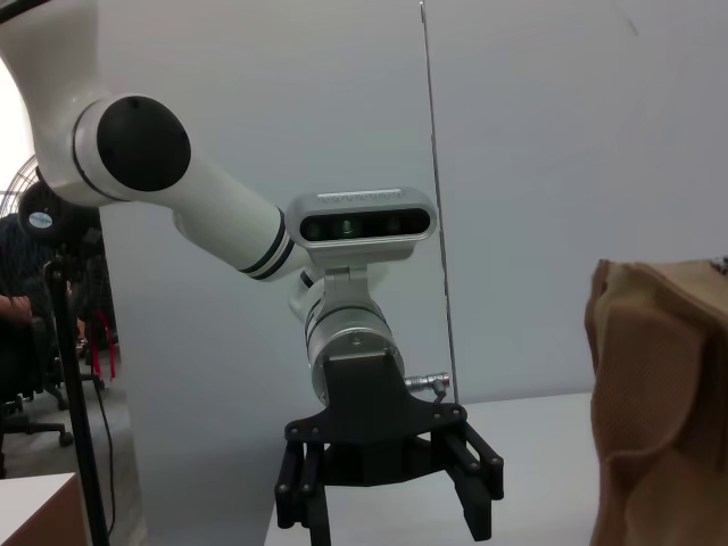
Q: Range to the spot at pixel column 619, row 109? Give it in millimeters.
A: 815 mm
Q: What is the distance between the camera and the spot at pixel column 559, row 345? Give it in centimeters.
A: 85.3 cm
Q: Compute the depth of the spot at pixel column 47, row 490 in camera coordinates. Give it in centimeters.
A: 107.3 cm
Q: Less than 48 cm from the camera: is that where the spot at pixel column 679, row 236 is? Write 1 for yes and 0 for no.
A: 0
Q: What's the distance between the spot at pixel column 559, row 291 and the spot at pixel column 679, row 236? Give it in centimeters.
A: 15.9 cm
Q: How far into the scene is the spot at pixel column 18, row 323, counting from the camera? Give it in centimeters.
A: 256.9 cm
